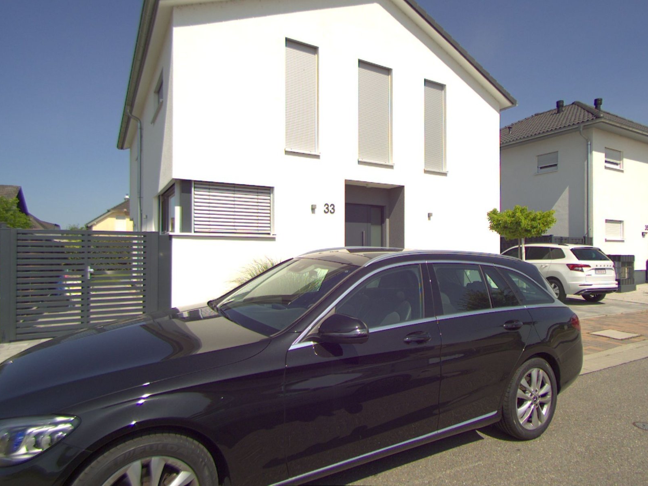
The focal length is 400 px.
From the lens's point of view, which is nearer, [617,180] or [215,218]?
[215,218]

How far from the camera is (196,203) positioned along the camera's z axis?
24.5 ft

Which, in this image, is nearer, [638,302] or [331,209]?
[331,209]

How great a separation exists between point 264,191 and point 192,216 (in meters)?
1.49

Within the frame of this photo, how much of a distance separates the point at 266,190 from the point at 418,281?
5.88 metres

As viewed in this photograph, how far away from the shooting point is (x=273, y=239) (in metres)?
8.11

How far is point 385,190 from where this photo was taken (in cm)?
1029

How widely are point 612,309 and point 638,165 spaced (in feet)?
34.7

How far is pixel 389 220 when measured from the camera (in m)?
10.3

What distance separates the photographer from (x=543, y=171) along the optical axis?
52.6ft

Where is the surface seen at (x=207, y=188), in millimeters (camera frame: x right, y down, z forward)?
(-2193, -988, 7600)

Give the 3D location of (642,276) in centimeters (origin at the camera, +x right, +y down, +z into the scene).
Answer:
(1336, 134, 1645)

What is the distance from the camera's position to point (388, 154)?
31.9 feet

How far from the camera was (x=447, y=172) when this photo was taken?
10.6 metres

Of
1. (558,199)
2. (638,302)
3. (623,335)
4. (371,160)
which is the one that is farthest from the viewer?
(558,199)

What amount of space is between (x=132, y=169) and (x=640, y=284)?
63.5ft

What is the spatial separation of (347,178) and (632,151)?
14142 millimetres

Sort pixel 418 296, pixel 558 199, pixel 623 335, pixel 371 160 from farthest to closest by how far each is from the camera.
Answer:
pixel 558 199, pixel 371 160, pixel 623 335, pixel 418 296

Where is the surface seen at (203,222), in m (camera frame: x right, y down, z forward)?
(-2.24, -0.37, 7.48)

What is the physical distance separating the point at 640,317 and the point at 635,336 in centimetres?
222

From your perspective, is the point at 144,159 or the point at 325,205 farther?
the point at 144,159

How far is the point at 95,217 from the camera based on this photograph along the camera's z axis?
46.0 metres

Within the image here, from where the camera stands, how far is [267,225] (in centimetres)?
814
